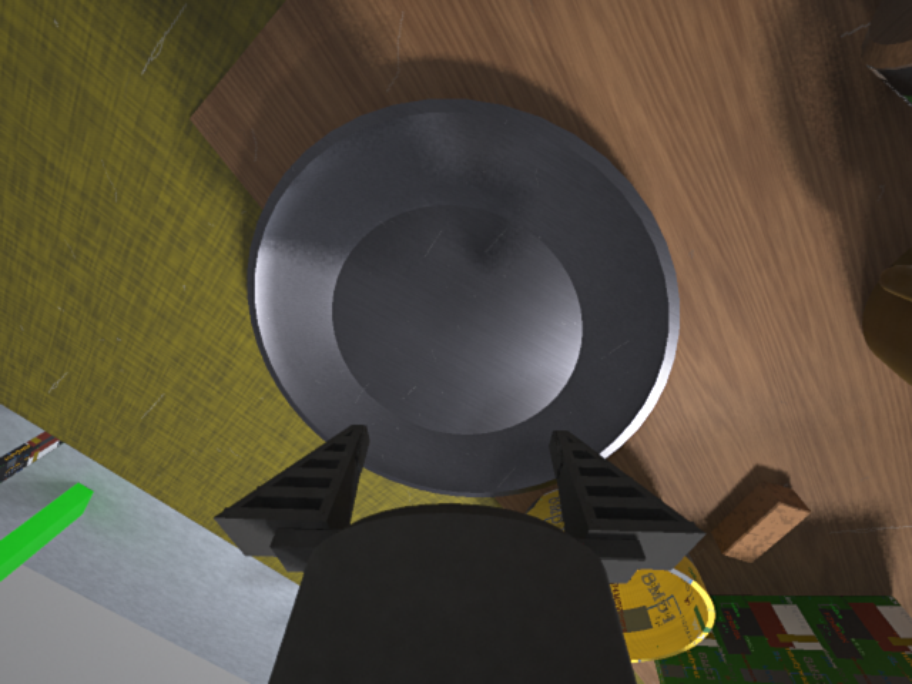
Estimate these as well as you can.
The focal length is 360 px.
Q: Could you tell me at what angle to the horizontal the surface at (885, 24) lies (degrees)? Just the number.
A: 90
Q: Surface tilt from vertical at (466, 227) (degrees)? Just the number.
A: 90
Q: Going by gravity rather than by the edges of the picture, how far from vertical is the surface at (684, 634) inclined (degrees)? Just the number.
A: 1
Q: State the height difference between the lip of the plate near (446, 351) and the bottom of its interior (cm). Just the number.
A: 1.6
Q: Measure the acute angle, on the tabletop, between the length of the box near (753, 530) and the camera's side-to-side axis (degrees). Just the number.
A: 76
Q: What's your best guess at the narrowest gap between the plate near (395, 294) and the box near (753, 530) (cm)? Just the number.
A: 10.0
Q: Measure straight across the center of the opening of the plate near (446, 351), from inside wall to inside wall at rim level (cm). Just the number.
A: 22.0
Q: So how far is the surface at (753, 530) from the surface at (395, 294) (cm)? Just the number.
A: 26.2
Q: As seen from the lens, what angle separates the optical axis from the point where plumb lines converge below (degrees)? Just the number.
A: 29
